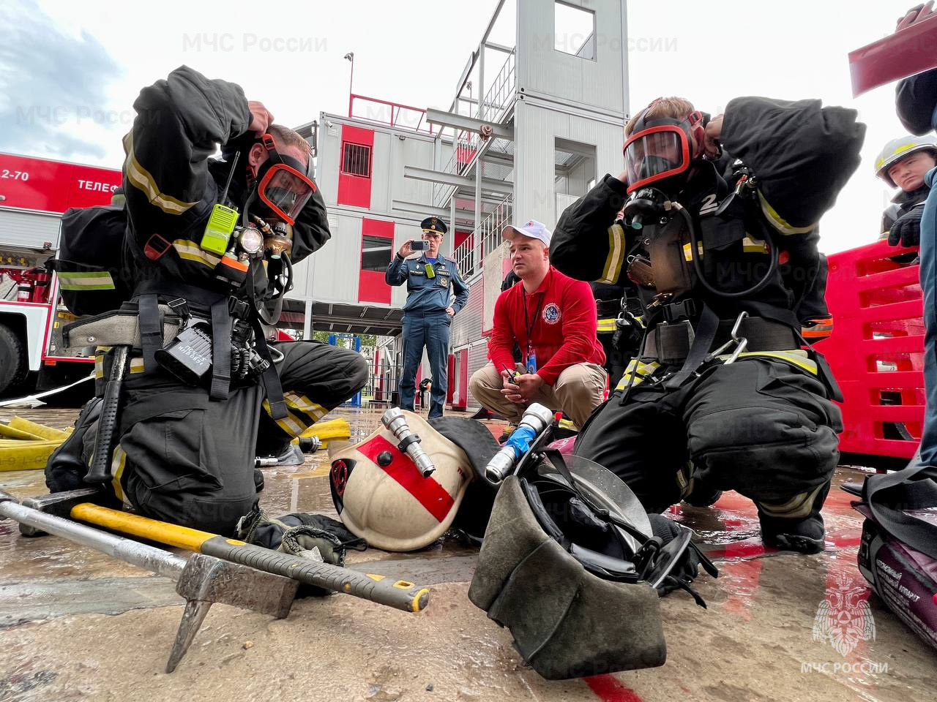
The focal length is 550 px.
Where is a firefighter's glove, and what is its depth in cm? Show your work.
Position in the image: (300, 535)
Opposite edges: (238, 525), (367, 545)
Size in pixels = sqrt((367 - 238)**2 + (545 - 525)**2) = 131 px
True size ~ 27.6 cm
Distance from the camera = focal length * true size / size in pixels = 550 * 27.6 / 131 = 115.9 cm
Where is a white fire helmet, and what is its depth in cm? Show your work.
Position in the image: (402, 487)
Opposite edges: (338, 513), (498, 445)
Size in pixels = sqrt((498 - 338)**2 + (513 - 445)**2) = 174 px
True size ~ 38.9 cm
Distance from the camera = focal length * true size / size in pixels = 550 * 38.9 / 174 = 123.0 cm
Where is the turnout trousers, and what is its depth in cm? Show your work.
Position in the image: (211, 434)
Opposite edges: (54, 491), (367, 367)
Size in pixels = sqrt((367 - 54)**2 + (491 - 367)**2) = 337 px
True size ~ 80.2 cm
Distance from the camera = focal length * true size / size in pixels = 550 * 80.2 / 337 = 130.9 cm
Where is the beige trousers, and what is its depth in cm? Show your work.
Position in the image: (555, 397)
Opposite edges: (471, 392), (603, 391)
Size in pixels = sqrt((603 - 471)**2 + (392 - 391)**2) = 132 px
True size ~ 54.3 cm
Distance from the camera = focal length * true size / size in pixels = 550 * 54.3 / 132 = 226.2 cm
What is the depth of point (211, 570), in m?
0.788
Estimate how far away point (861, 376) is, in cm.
248.2
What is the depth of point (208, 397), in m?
1.366
